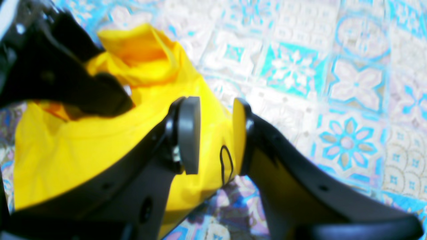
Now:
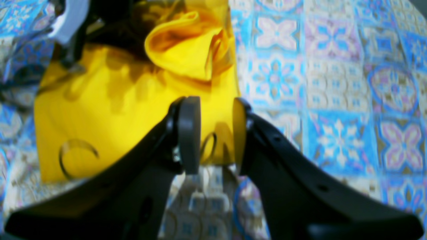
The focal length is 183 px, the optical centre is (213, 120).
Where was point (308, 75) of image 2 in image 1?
[387, 146]
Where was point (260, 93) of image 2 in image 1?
[328, 158]
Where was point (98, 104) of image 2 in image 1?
hidden
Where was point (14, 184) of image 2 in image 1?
hidden
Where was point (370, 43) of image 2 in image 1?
out of view
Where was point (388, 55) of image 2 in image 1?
out of view
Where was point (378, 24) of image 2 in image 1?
out of view
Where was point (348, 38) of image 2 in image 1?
out of view
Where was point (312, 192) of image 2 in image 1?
on the gripper
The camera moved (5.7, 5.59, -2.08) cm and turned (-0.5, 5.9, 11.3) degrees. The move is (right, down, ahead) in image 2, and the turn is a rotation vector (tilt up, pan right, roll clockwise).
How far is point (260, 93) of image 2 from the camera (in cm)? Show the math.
In image 1: (328, 158)
Lens distortion: small
With the camera's turn undone = (328, 158) rotated by (0.5, -5.9, -11.3) degrees = (308, 134)
Shift in x = 308 - 260 = 48 px
Pixels from centre = 308 - 213 = 95 px
Depth = (focal length * move right - pixels from centre * move ahead) / shift = (183 * 5.7 - 95 * (-2.08)) / 48 = (1043.1 - (-197.6)) / 48 = 1240.7 / 48 = 25.8 cm
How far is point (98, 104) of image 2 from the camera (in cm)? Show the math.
In image 1: hidden, so can't triangulate
Depth by eye: about 20.3 cm
